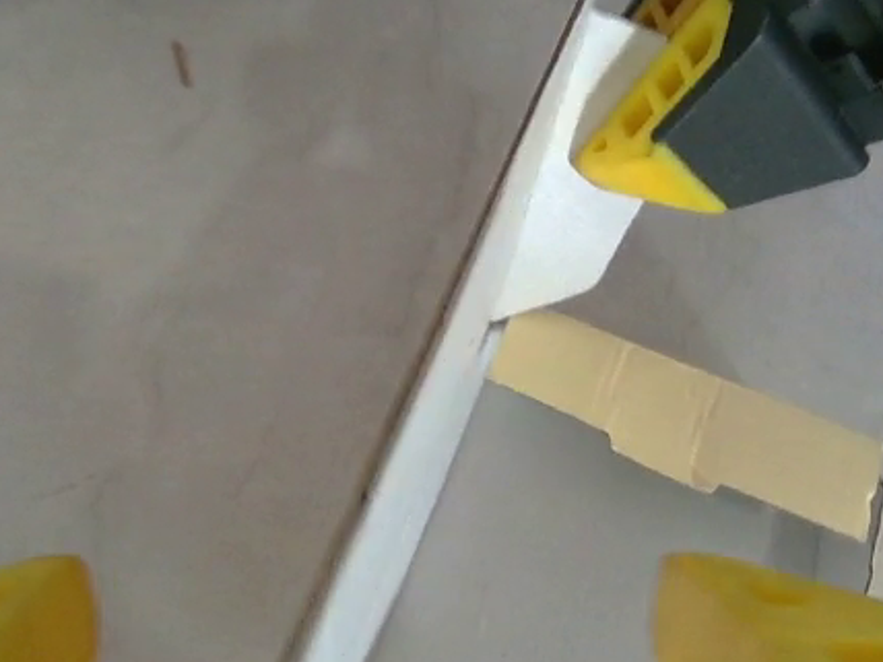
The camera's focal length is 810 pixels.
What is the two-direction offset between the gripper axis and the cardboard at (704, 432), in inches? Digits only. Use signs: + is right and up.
4.6, -3.7

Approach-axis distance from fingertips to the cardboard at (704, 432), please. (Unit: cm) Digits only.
16.4

